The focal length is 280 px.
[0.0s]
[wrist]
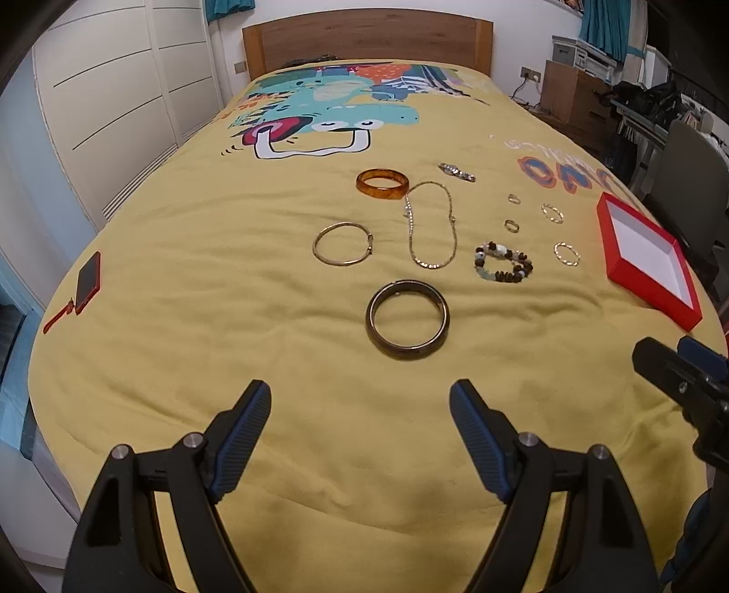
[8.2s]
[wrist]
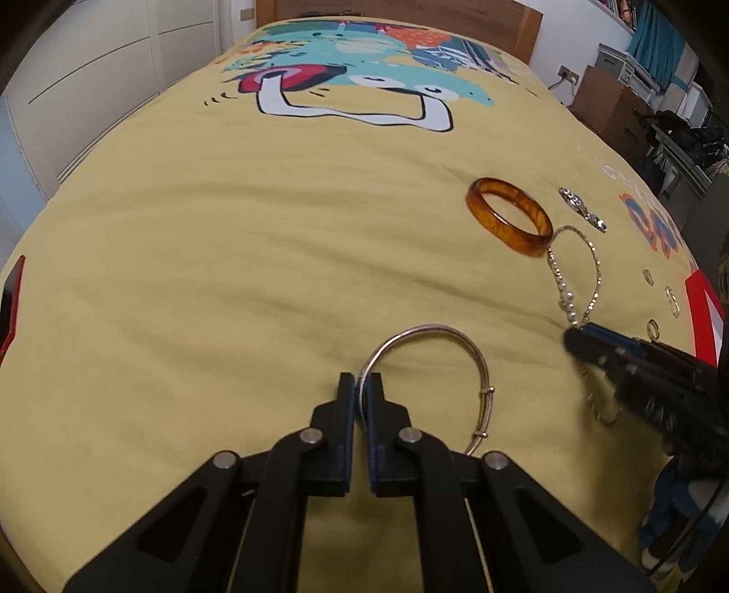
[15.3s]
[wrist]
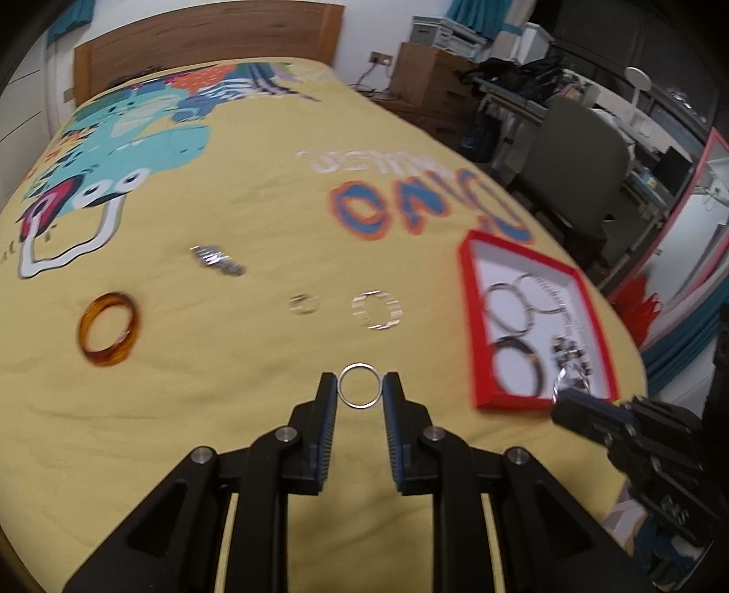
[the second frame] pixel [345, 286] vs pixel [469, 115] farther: Pixel [469, 115]
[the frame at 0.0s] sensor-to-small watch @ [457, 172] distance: 39.1 centimeters
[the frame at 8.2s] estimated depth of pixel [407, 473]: 6.2 centimeters
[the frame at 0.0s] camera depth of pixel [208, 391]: 21.4 centimeters
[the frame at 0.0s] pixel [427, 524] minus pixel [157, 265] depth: -17.3 centimeters
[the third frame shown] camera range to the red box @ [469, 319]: 26.6 centimeters
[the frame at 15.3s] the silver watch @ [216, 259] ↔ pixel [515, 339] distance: 32.1 centimeters
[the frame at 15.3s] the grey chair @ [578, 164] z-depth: 66.2 centimeters
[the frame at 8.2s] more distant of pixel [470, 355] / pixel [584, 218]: Pixel [584, 218]
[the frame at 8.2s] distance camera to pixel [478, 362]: 13.1 centimeters
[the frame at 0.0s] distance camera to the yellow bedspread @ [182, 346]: 24.2 centimeters
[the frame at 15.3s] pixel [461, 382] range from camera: 23.0 centimeters
